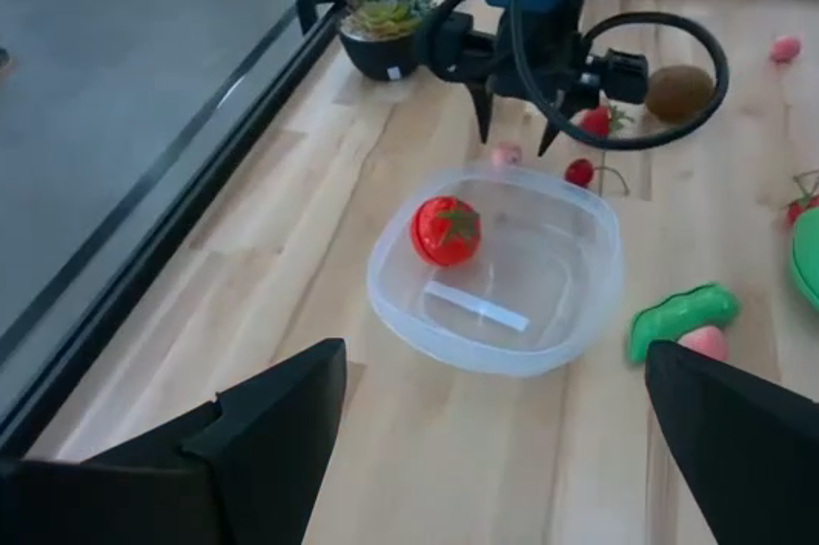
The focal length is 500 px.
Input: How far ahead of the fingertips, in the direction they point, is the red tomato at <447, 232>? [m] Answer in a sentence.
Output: To be level with the red tomato at <447, 232>, the gripper must still advance 0.264 m.
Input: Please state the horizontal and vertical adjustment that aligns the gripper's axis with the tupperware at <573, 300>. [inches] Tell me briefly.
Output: It's 3.2 in right and 3.7 in down.
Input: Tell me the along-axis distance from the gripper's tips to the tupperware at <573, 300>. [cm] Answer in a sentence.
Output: Depth-wise, along the approach, the tupperware at <573, 300> lies in front of the fingers by 25.7 cm.
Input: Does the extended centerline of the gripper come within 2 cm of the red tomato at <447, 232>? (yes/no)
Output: No
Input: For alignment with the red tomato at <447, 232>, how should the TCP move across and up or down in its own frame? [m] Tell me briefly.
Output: It's 0.015 m left and 0.043 m down.
